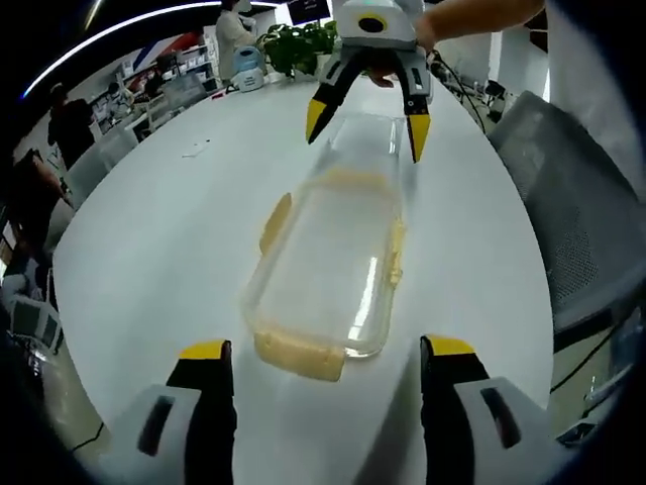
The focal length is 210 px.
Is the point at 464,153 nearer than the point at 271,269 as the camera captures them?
No

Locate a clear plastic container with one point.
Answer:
(328,268)

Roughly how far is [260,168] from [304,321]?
21.6 centimetres

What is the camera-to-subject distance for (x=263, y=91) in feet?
2.031

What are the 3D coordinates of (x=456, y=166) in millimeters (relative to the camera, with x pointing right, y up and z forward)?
(191, 112, 259)

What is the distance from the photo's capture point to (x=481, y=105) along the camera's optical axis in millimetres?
2892

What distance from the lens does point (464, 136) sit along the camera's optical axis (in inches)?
12.84

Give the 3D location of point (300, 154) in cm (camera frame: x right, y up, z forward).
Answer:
(-3.9, 12.6, 28.7)

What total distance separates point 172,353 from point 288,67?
0.911 meters

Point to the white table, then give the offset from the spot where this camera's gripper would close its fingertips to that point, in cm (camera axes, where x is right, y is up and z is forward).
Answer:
[162,232], offset (-21.4, 6.3, 9.4)

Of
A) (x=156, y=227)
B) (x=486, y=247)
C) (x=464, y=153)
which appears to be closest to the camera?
(x=486, y=247)

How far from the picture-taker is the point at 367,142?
29.8 cm

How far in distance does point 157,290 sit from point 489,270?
0.334m

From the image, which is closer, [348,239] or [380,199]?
[348,239]

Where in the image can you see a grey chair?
[565, 182]

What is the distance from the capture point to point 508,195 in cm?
22.1

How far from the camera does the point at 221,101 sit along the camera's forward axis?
64.2 cm

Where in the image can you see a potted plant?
(293, 40)

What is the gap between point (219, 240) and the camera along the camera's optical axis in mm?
201

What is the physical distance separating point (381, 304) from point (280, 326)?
0.077m

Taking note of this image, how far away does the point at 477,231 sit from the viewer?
0.187 meters
